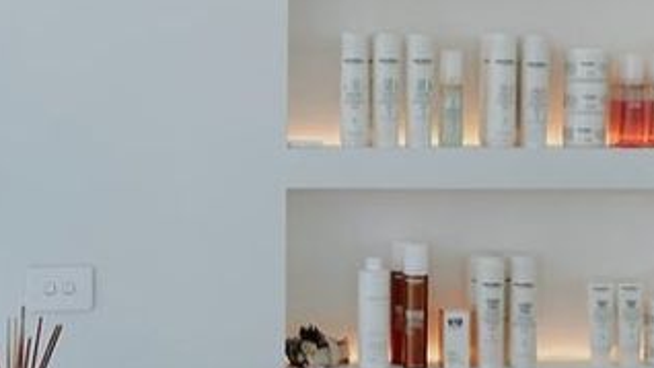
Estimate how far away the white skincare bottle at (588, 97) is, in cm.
289.6
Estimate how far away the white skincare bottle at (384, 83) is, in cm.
285.4
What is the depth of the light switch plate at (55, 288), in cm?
274.4
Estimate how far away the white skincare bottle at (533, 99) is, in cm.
289.8
